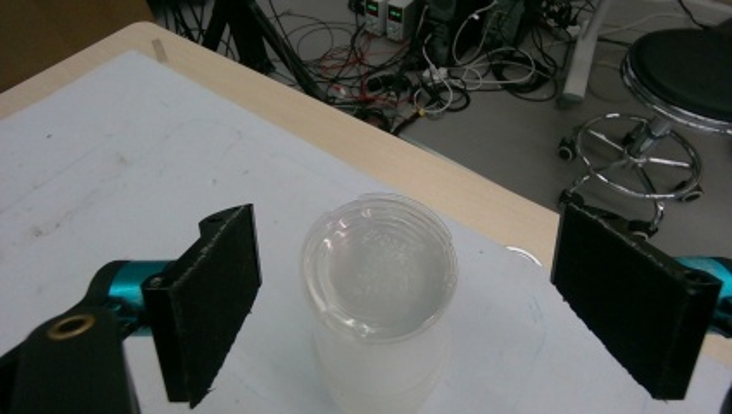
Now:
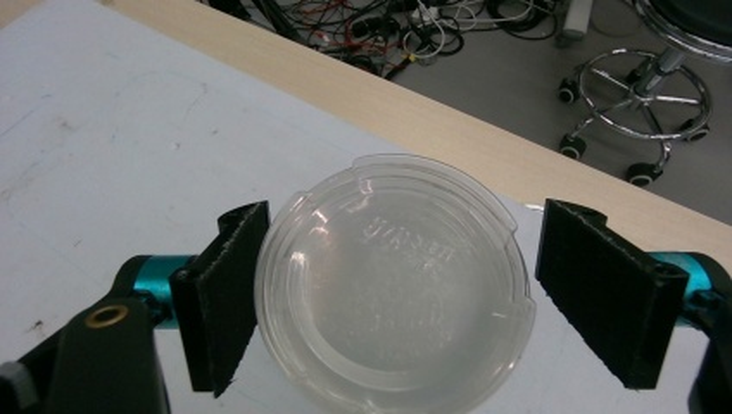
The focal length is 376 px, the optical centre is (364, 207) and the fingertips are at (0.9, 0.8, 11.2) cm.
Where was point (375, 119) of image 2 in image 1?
[382, 168]
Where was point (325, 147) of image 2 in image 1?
[338, 189]
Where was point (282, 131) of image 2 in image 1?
[302, 174]
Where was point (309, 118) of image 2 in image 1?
[326, 164]
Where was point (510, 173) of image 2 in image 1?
[494, 220]
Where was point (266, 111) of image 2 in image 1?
[290, 156]
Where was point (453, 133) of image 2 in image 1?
[447, 184]
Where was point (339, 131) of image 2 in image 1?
[350, 177]
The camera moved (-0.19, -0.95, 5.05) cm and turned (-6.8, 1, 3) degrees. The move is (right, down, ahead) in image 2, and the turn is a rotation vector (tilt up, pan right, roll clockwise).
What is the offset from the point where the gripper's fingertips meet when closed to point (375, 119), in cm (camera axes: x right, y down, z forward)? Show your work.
Same point in image 1: (382, 168)
Lens distortion: small
Corrected for the turn = (382, 168) rotated by (6.8, -1, -3) degrees = (372, 121)
Shift in x = 372 − 375 = -3 px, too small to triangulate
Depth ≈ 32.2 cm
Right of the camera = (x − centre x) × depth ÷ focal length = (375 − 364) × 32.2 ÷ 376 = 0.9 cm
Down from the camera = (y − centre y) × depth ÷ focal length = (119 − 207) × 32.2 ÷ 376 = -7.5 cm
Offset = (right, down, depth) − fingertips = (0.9, -7.5, 32.2) − (0.9, 0.8, 11.2) = (0.0, -8.3, 21.0) cm
Between the fingers? no
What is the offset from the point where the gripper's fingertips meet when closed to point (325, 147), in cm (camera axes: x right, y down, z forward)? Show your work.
Same point in image 1: (338, 189)
Lens distortion: small
Corrected for the turn = (338, 189) rotated by (6.8, -1, -3) degrees = (329, 145)
Shift in x = 329 − 325 = 4 px, too small to triangulate
Depth ≈ 29.8 cm
Right of the camera = (x − centre x) × depth ÷ focal length = (325 − 364) × 29.8 ÷ 376 = -3.1 cm
Down from the camera = (y − centre y) × depth ÷ focal length = (147 − 207) × 29.8 ÷ 376 = -4.8 cm
Offset = (right, down, depth) − fingertips = (-3.1, -4.8, 29.8) − (0.9, 0.8, 11.2) = (-4.0, -5.6, 18.6) cm
Between the fingers? no
